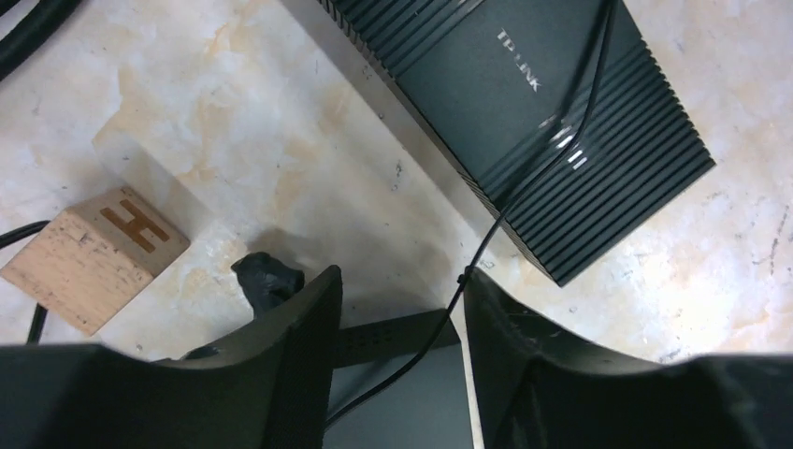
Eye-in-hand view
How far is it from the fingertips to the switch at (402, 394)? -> Around 0.043 meters.
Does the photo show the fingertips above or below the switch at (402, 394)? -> Above.
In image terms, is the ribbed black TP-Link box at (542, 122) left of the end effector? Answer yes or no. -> No.
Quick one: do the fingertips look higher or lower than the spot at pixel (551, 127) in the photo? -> Lower.
